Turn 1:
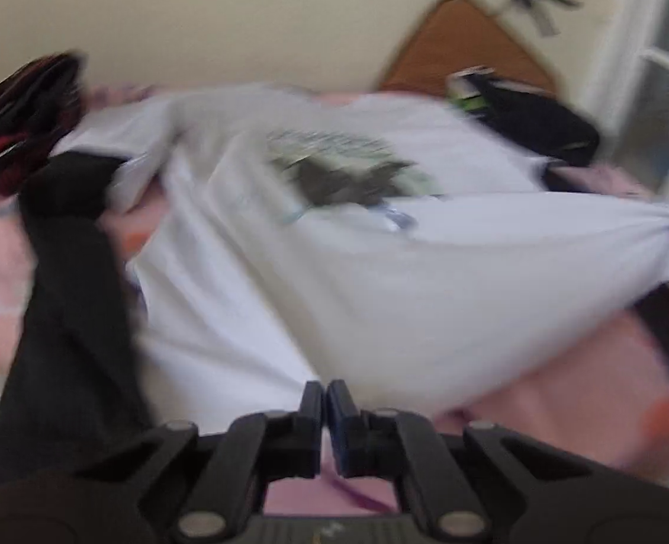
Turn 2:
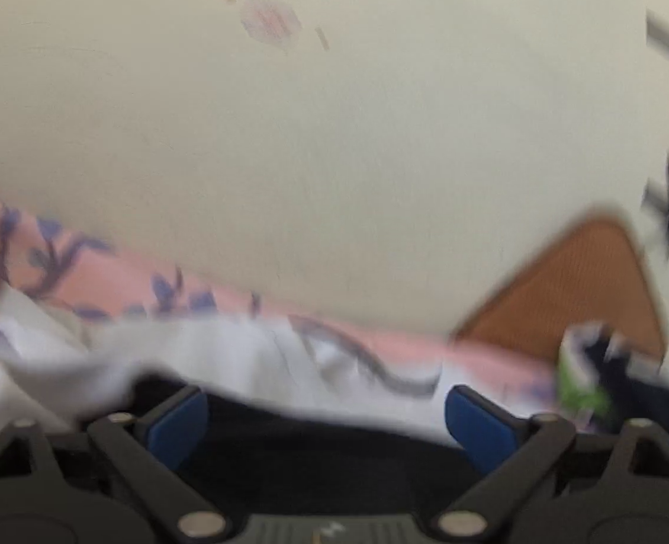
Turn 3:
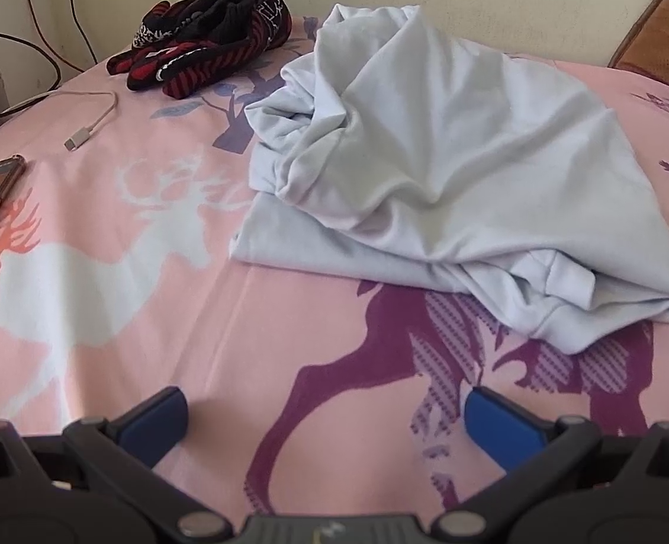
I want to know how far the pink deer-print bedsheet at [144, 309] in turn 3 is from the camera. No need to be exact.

19 cm

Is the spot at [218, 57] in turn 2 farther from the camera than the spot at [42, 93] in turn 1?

no

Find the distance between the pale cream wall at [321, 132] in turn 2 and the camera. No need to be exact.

32 cm

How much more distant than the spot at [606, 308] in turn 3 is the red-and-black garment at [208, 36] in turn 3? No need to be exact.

20 cm

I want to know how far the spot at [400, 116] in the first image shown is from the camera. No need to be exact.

59 cm

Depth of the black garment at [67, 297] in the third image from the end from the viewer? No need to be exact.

23 cm

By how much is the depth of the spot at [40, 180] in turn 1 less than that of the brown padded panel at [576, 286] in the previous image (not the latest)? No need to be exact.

14 cm

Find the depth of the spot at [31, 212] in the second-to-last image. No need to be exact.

30 cm

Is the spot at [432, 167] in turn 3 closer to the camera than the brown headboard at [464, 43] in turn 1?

yes

